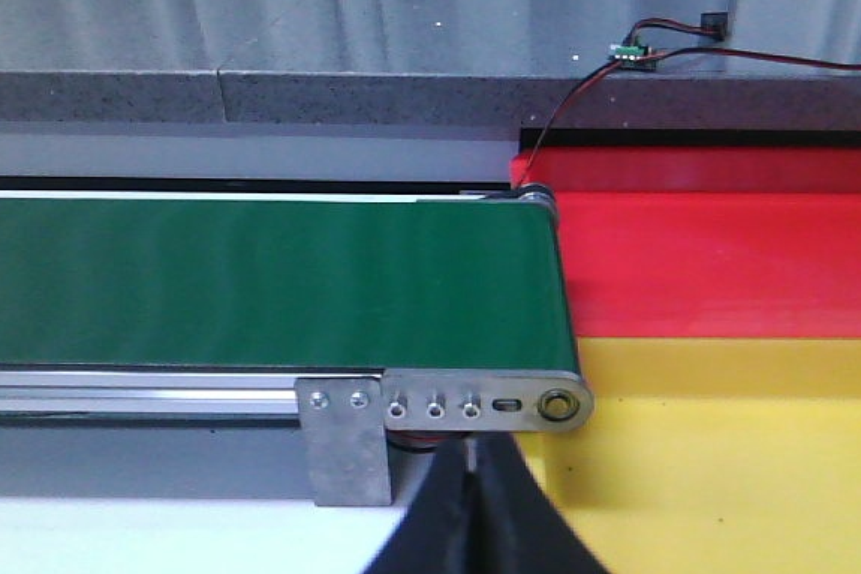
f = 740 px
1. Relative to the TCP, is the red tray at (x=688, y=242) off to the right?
Yes.
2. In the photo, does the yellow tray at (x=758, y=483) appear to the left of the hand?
No.
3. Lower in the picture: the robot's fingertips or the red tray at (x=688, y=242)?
The robot's fingertips.
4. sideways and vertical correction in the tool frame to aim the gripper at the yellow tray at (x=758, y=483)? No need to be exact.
Right 122mm; down 121mm.
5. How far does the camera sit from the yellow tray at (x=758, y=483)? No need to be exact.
Approximately 325mm.
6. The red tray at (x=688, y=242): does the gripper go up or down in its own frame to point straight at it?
Down.
